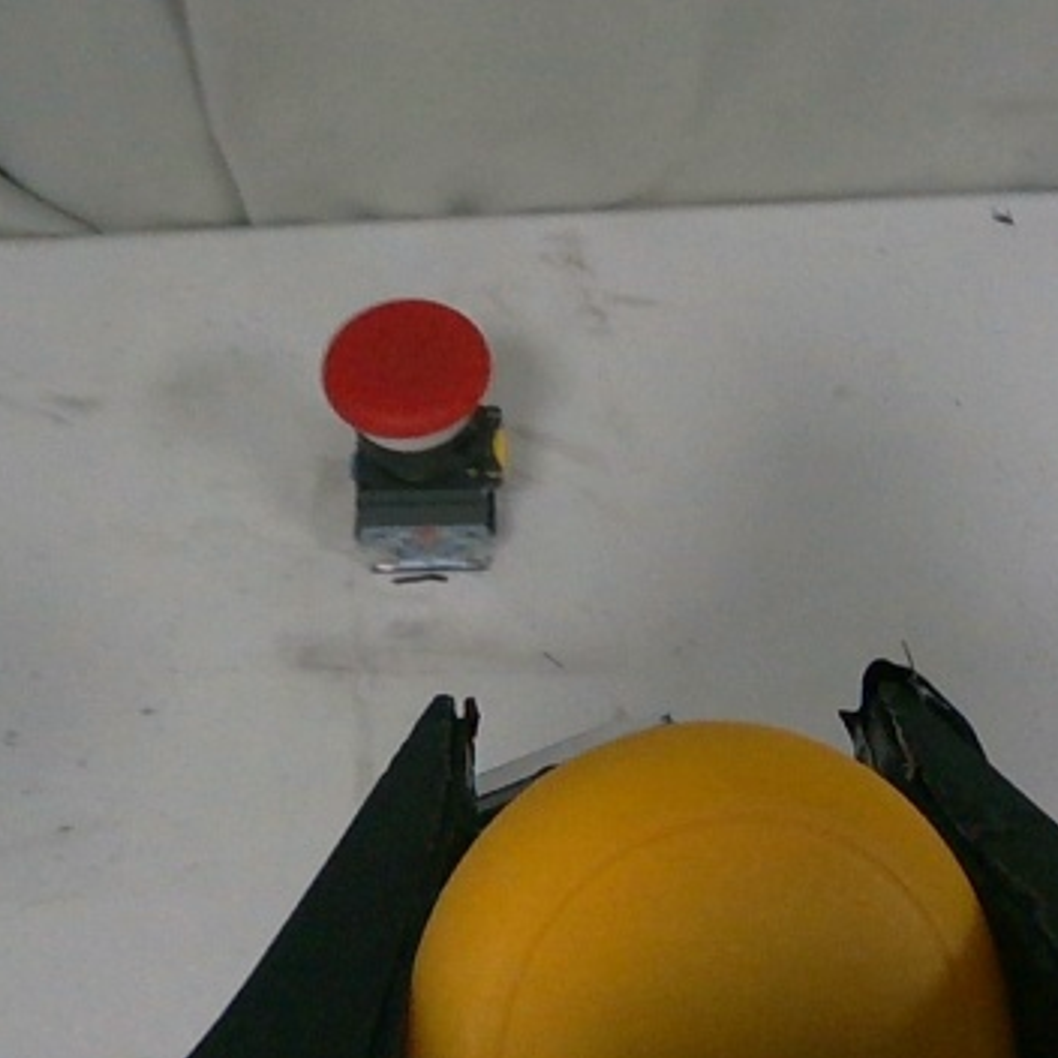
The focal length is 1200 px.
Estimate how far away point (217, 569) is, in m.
0.327
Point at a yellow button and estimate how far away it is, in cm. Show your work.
Position in the image: (710, 939)
Opposite edges: (425, 937), (987, 937)
Span in the image = 987 - 425 = 562 px
Physical span ≈ 3.5 cm
Distance from the camera = focal length × physical span / span in the image = 1200 × 3.5 / 562 = 7.5 cm
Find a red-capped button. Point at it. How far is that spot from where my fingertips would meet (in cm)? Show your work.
Where the fingertips would meet: at (616, 713), depth ≈ 10.0 cm
Red-capped button: at (410, 368), depth ≈ 27.1 cm
Forward = object depth - fingertip depth = 27.1 - 10.0 = 17.1 cm
Right of the fingertips ≈ -3.3 cm
Down from the fingertips ≈ -4.0 cm
Total distance = √(forward² + right² + down²) = √(17.1² + (-3.3)² + (-4.0)²) = 17.9 cm
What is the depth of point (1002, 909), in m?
0.076
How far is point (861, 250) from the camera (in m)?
0.390
